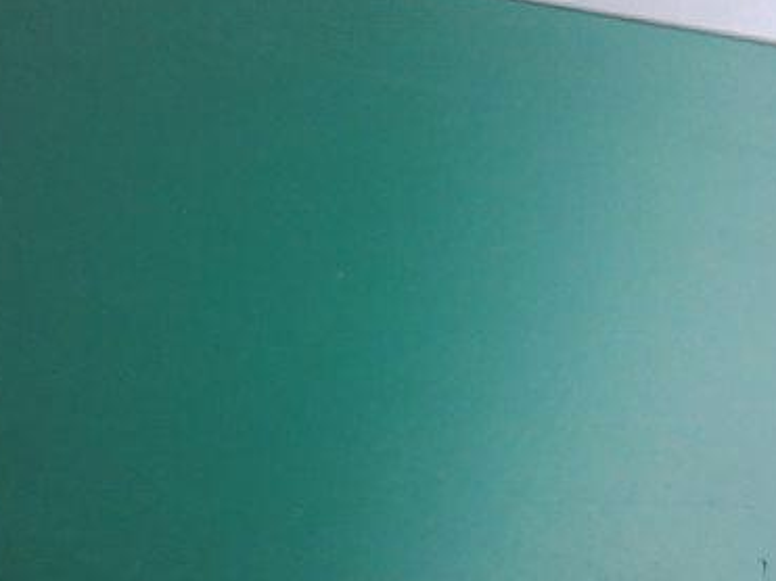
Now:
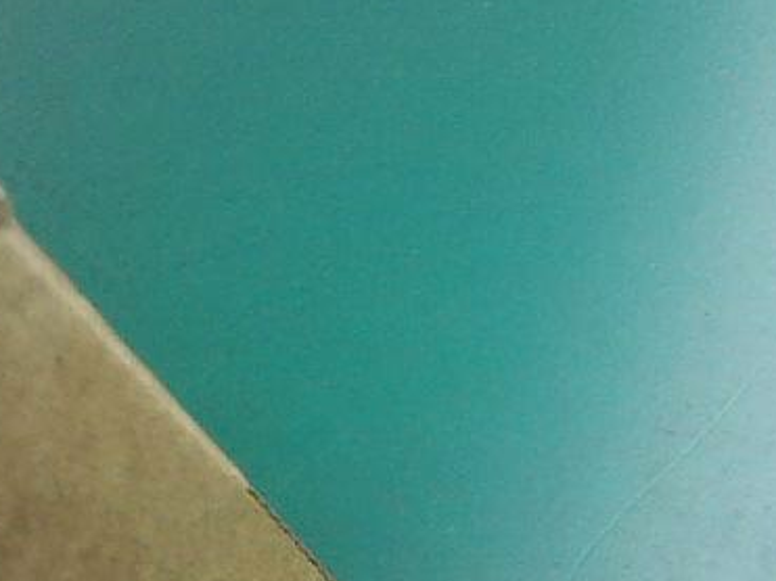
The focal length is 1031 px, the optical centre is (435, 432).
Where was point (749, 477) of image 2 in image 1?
out of view
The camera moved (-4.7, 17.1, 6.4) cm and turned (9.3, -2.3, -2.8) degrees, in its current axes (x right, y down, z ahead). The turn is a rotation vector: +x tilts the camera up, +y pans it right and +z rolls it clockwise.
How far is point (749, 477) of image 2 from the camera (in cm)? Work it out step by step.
Match in image 1: out of view, so can't triangulate
Depth ≈ 25.9 cm
